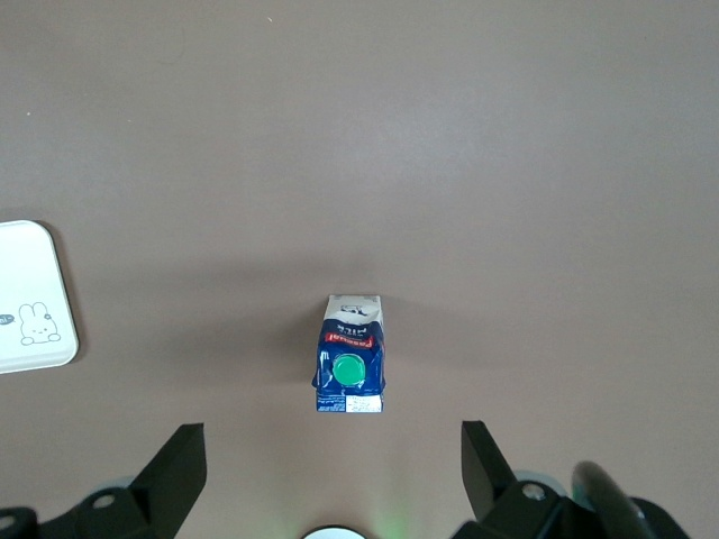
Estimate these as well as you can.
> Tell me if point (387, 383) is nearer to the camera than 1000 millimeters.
yes
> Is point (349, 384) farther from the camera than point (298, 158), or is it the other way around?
point (298, 158)
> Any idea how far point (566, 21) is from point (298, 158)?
412 millimeters
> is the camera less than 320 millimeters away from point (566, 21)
no
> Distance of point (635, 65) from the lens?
597 millimeters
